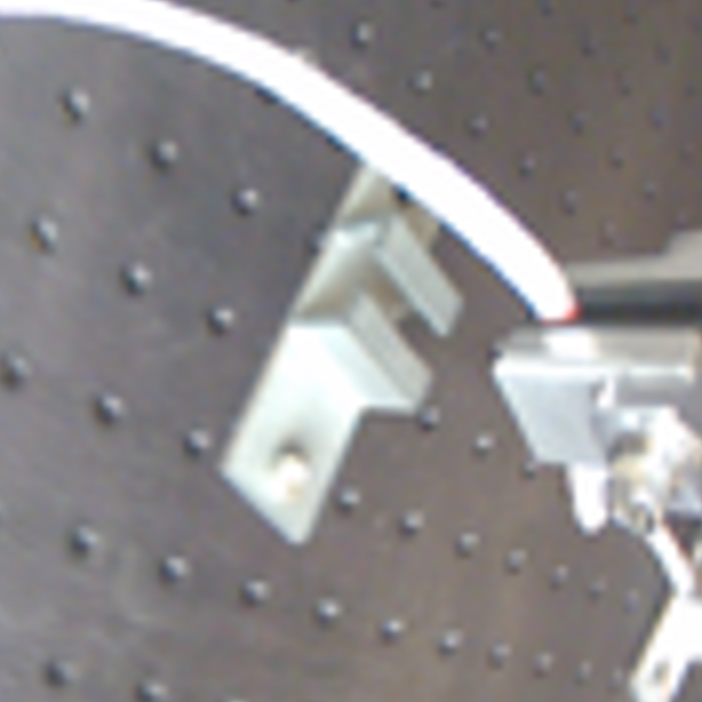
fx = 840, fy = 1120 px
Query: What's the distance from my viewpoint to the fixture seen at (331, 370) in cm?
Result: Around 23.1 centimetres.
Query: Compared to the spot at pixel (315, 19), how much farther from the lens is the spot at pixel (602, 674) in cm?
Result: Around 8.1 centimetres.
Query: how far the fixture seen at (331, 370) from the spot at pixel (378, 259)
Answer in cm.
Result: Around 2.9 centimetres.
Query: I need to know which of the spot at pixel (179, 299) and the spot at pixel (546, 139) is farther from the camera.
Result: The spot at pixel (546, 139).
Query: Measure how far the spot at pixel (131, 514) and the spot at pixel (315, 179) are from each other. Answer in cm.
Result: Around 8.6 centimetres.
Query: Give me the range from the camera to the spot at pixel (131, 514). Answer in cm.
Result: Around 20.0 centimetres.
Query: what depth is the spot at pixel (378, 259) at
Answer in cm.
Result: Around 21.7 centimetres.
